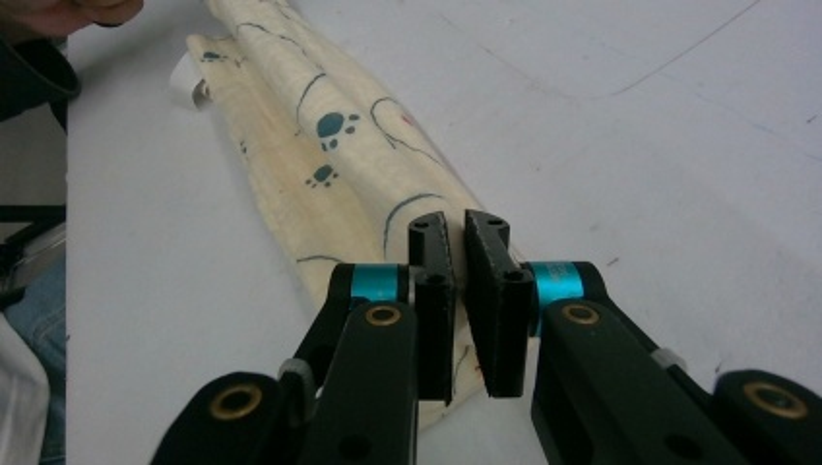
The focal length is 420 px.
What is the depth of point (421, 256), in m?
0.096
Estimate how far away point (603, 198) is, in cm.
15.7
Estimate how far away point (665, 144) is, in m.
0.160
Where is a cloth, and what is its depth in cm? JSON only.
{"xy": [369, 167], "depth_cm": 14.1}
